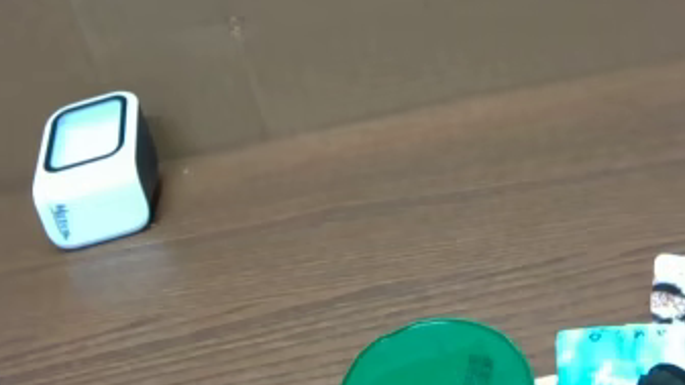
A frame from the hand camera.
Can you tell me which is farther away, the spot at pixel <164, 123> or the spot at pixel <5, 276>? the spot at pixel <164, 123>
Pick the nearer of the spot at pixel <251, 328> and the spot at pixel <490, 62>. the spot at pixel <251, 328>
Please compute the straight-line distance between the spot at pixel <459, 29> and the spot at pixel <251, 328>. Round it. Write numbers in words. thirteen inches
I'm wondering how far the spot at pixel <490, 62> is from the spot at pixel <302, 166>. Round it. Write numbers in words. eight inches
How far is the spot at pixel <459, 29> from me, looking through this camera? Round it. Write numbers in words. twenty-three inches
